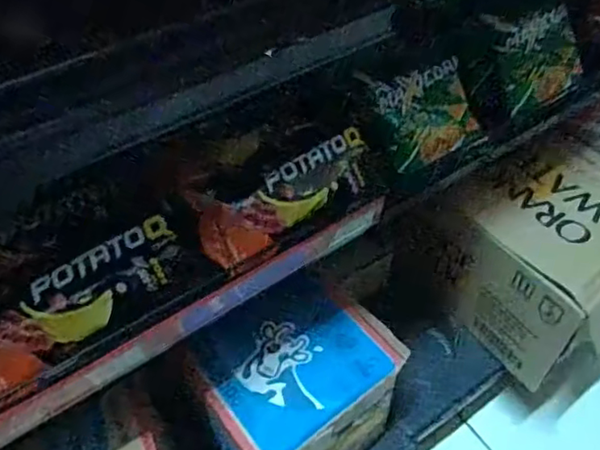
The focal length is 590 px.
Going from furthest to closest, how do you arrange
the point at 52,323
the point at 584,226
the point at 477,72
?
the point at 584,226
the point at 477,72
the point at 52,323

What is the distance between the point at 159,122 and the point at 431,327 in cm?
52.6

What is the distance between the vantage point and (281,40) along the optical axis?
0.589 meters

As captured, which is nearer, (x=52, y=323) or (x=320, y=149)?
(x=52, y=323)

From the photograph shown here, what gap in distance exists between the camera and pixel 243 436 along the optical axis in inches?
24.49

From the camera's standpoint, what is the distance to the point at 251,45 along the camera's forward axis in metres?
0.587

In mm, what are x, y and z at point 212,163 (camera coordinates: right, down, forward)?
(-87, -62, 591)

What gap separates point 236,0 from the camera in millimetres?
577

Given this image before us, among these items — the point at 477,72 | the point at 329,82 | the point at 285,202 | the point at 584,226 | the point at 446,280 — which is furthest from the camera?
the point at 446,280

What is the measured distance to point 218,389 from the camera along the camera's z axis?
0.653 m

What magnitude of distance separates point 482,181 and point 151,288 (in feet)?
1.740

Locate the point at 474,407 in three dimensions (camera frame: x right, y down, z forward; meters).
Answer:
(0.301, 0.314, 1.010)

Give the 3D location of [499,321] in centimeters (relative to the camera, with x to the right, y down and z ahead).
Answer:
(28.9, 13.9, 84.4)

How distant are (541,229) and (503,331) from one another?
0.528ft

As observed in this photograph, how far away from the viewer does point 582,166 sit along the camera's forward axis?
2.845 feet

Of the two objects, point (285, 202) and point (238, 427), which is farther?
point (238, 427)

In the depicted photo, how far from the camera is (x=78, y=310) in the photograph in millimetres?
488

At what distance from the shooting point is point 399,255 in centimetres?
88.9

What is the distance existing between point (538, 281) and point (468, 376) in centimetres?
20.7

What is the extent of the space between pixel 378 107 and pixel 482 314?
40.4 centimetres

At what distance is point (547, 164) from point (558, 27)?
23.8 cm

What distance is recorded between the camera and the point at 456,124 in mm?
625
